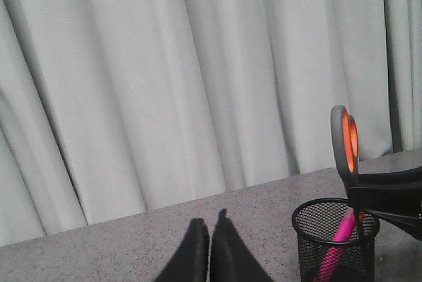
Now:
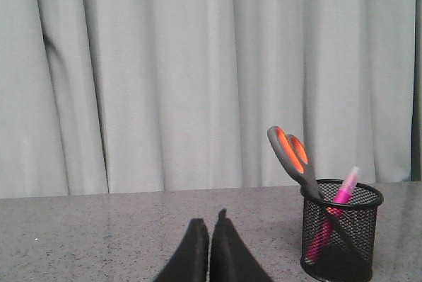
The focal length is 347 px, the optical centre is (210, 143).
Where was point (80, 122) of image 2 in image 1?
[39, 159]
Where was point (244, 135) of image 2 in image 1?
[221, 138]
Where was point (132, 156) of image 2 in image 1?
[105, 184]
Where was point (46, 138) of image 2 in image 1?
[5, 183]
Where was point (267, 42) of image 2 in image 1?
[230, 38]
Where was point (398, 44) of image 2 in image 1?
[367, 15]
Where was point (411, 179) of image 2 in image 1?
[393, 150]
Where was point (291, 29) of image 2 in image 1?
[253, 19]
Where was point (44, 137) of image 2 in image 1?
[4, 183]
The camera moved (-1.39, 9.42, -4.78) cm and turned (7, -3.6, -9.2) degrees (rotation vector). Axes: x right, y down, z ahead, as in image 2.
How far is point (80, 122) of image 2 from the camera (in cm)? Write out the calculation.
In image 1: (39, 159)
Lens distortion: small
Without the rotation = (39, 159) rotated by (-7, 3.6, 9.2) degrees = (60, 175)
Shift in y = 175 - 122 = 53 px
Pixels from centre = 175 - 143 = 32 px
Depth = (focal length * move down - pixels from centre * move ahead) / shift = (347 * 9.42 - 32 * (-4.78)) / 53 = (3268.74 - (-152.96)) / 53 = 3421.7 / 53 = 64.6 cm
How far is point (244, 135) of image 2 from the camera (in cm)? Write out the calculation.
In image 1: (221, 138)
Lens distortion: small
Without the rotation = (221, 138) rotated by (-7, 3.6, 9.2) degrees = (240, 184)
Shift in y = 184 - 135 = 49 px
Pixels from centre = 184 - 143 = 41 px
Depth = (focal length * move down - pixels from centre * move ahead) / shift = (347 * 9.42 - 41 * (-4.78)) / 49 = (3268.74 - (-195.98)) / 49 = 3464.72 / 49 = 70.7 cm
